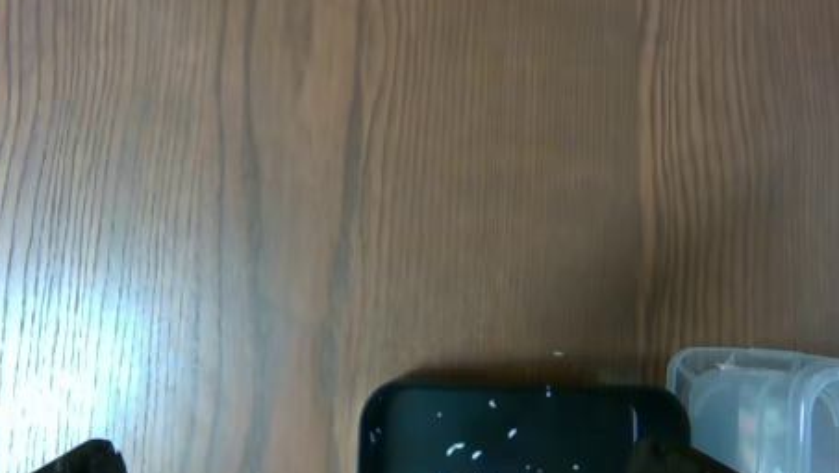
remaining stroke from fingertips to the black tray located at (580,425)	21.6 cm
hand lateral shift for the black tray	12.8 cm right
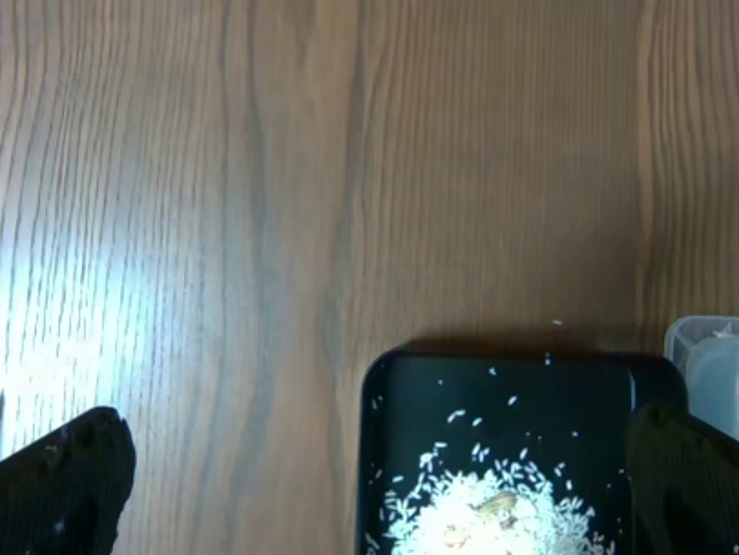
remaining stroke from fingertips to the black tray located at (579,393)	21.7 cm
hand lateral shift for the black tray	12.9 cm right
